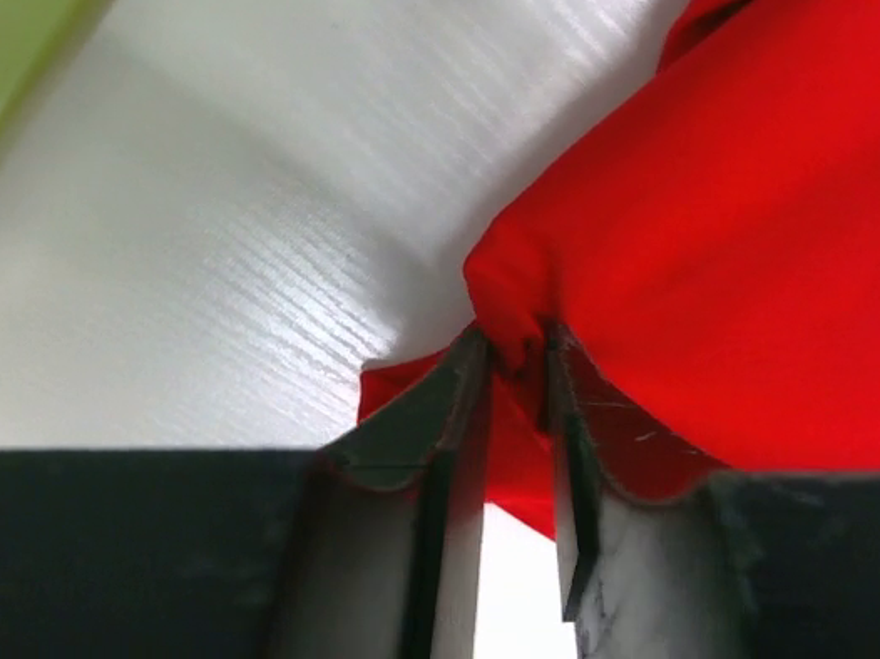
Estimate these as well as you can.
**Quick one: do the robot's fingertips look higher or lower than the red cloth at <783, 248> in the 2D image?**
The robot's fingertips are lower in the 2D image.

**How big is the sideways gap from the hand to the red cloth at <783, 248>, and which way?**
Best guess: 5.8 centimeters right.

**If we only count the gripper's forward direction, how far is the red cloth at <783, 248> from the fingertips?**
About 1.2 centimeters.

